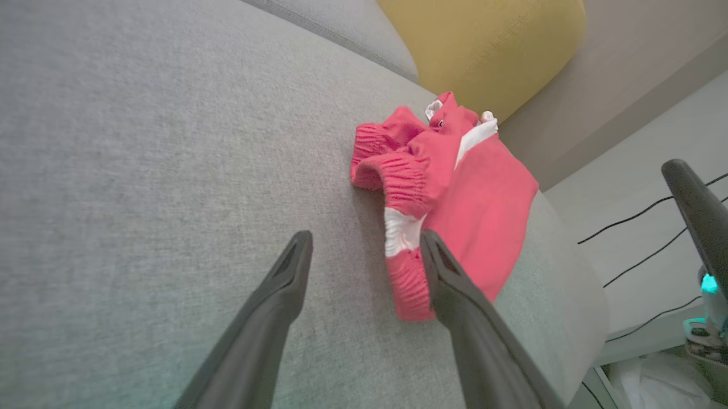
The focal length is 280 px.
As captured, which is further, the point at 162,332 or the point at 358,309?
the point at 358,309

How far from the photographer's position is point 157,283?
0.337 ft

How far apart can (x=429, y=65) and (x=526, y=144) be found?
1.252ft

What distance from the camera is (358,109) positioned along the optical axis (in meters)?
0.279

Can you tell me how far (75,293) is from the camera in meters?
0.087

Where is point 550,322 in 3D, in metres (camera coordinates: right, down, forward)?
(0.194, 0.111, 0.286)

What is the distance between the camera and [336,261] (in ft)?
0.523

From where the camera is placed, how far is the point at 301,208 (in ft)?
0.535

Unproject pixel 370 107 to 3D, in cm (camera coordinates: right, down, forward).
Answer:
(0.6, -11.1, 28.2)

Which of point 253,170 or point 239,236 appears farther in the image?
point 253,170

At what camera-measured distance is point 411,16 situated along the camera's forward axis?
2.274ft

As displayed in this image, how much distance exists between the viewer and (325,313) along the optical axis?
0.456ft

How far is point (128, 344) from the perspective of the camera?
0.089m

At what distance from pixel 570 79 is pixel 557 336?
2.475 ft

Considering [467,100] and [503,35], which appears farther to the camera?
[467,100]

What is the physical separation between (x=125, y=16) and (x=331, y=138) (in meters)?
0.154

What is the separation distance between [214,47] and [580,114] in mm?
879

